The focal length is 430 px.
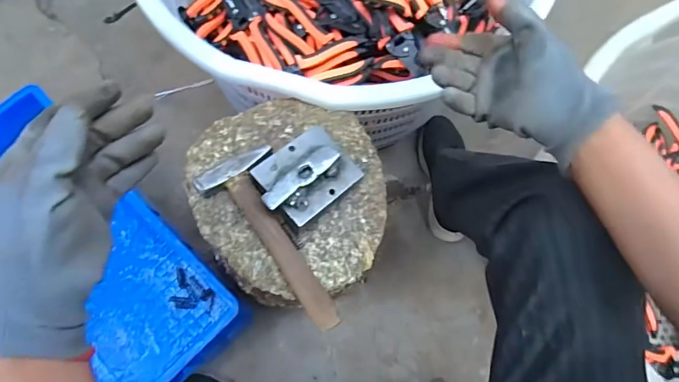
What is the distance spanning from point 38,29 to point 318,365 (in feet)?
3.103

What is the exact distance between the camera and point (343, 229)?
477mm

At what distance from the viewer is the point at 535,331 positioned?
0.378 m

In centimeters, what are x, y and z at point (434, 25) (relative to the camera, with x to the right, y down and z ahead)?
(13.6, -23.7, 61.0)

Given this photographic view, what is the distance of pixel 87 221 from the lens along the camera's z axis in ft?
0.831

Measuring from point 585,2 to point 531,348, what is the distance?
106.0 cm

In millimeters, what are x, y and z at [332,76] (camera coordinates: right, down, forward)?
(-10, -164, 613)

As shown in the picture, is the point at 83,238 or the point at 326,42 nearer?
the point at 83,238

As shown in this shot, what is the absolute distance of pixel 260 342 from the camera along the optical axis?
2.441ft

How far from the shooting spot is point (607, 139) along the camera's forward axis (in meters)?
0.299

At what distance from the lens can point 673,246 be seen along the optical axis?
284 millimetres

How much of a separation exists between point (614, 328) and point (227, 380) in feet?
1.945

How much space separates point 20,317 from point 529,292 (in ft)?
1.217

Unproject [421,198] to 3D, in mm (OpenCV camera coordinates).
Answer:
(161, 15, 835)

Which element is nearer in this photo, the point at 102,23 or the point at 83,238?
the point at 83,238

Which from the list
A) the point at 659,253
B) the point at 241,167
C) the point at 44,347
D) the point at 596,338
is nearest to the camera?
the point at 44,347

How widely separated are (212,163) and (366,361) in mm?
460

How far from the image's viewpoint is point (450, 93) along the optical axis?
14.14 inches

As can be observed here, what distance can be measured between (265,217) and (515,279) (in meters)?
0.254

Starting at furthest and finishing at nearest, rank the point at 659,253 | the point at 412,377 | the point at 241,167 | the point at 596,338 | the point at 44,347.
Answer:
the point at 412,377, the point at 241,167, the point at 596,338, the point at 659,253, the point at 44,347

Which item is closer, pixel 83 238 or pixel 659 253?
pixel 83 238

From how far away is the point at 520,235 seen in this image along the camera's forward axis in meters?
0.391

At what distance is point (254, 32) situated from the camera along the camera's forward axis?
633mm
